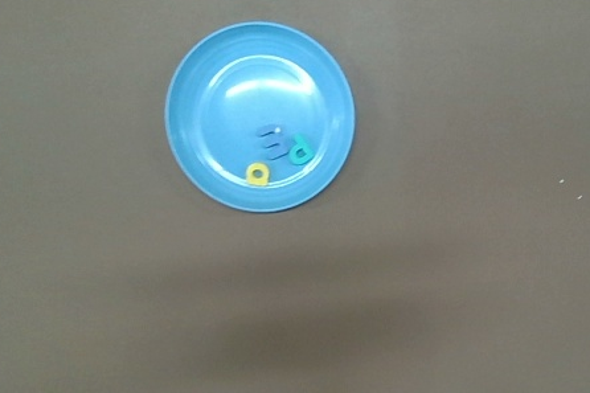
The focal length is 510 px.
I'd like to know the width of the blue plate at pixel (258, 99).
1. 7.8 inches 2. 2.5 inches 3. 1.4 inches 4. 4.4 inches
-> 1
